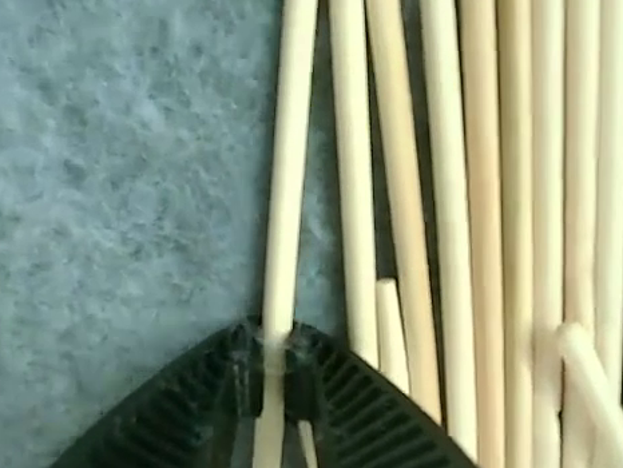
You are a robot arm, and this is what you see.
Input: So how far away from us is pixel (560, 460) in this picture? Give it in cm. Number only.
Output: 12.5
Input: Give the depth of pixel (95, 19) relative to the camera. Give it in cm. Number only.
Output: 10.5
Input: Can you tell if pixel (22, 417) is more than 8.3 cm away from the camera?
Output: Yes.
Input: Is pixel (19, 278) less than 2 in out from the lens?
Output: No.
